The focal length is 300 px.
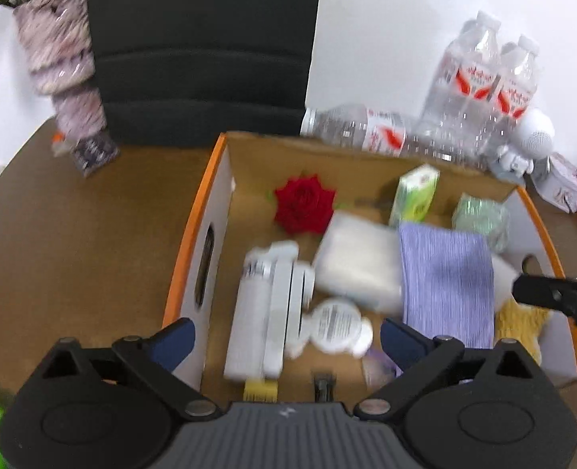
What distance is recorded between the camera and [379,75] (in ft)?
1.177

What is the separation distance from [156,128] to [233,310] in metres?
0.243

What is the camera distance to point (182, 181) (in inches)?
12.24

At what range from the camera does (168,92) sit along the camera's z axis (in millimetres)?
290

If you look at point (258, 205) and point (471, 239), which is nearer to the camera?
point (471, 239)

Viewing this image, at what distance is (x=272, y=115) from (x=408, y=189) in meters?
0.166

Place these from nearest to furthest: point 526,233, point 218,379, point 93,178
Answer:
point 218,379
point 526,233
point 93,178

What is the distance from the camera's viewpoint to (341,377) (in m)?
0.199

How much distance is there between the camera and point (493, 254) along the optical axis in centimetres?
22.7

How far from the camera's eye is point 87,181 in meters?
0.303

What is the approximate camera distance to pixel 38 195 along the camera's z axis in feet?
0.935

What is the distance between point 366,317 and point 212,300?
0.411 ft

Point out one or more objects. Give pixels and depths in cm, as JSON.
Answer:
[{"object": "round white tin", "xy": [336, 324], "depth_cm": 21.1}, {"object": "red rose", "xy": [304, 208], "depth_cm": 25.8}, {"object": "white bottle", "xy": [250, 318], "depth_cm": 19.7}, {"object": "wooden counter", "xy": [90, 238], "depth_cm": 25.7}, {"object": "orange-rimmed cardboard box", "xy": [188, 254], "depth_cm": 17.8}]

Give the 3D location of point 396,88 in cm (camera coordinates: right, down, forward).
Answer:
(15.3, -21.1, 37.2)

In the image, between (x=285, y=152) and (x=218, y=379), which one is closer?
(x=218, y=379)

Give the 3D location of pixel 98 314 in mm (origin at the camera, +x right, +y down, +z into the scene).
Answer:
(-165, 67, 213)

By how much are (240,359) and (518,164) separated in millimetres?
478

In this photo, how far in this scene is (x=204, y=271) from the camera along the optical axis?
21.0 centimetres
